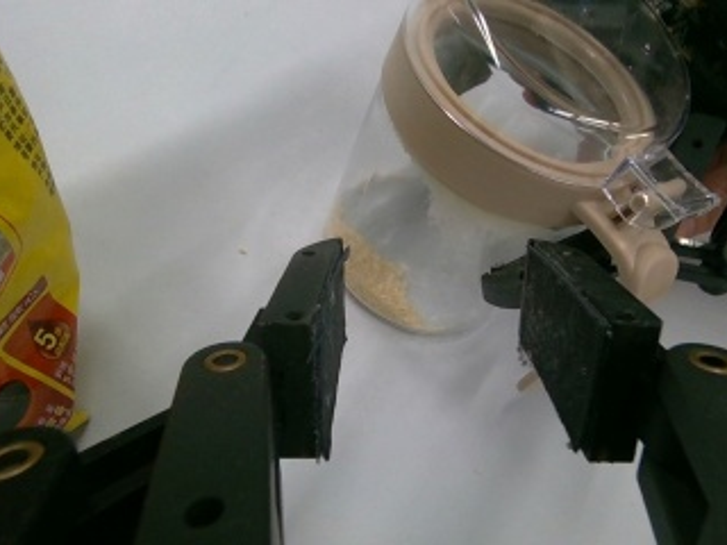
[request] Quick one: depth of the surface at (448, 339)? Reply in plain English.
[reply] I'd say 7.5 in.
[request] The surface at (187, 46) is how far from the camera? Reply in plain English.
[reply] 9.1 in from the camera.
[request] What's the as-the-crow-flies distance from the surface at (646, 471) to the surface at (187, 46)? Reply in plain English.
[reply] Just about 9.6 in.
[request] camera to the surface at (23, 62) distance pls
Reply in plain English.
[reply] It's roughly 7.8 in from the lens.
